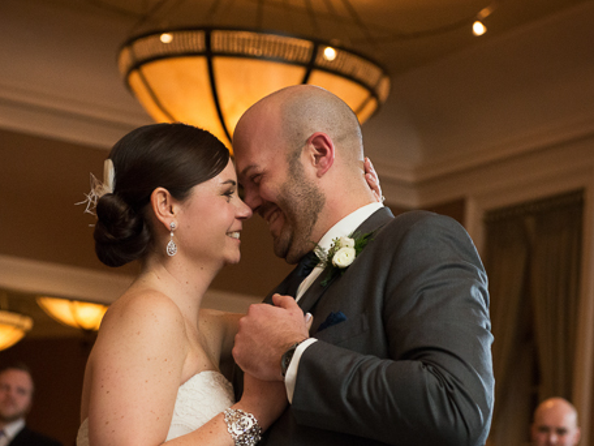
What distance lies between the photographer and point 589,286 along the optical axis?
7346 millimetres

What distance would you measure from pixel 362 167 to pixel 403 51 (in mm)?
5787

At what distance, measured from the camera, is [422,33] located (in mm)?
7574

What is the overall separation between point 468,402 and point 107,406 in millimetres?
740

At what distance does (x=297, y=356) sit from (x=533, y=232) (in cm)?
642

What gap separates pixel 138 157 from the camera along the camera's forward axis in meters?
2.40

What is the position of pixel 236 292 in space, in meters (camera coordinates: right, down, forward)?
(-0.48, 0.55, 8.29)

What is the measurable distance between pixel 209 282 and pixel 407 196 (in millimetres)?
6686

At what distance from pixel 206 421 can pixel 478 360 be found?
0.68 meters

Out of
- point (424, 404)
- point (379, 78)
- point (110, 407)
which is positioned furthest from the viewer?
point (379, 78)

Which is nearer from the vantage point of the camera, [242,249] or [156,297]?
[156,297]

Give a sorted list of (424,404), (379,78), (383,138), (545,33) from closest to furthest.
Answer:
(424,404), (379,78), (545,33), (383,138)

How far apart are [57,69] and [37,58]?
6.8 inches

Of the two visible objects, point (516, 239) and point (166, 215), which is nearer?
point (166, 215)

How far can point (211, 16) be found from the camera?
7527mm

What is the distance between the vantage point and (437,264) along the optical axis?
193cm

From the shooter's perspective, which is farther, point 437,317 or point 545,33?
point 545,33

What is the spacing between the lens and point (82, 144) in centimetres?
796

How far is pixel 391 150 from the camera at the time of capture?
899 cm

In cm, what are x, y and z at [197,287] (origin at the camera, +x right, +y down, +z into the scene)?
(-23, 15, 244)

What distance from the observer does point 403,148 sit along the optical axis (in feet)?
29.7

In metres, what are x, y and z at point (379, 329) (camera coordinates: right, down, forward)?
(0.16, 0.20, 1.98)

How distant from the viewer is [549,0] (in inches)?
276
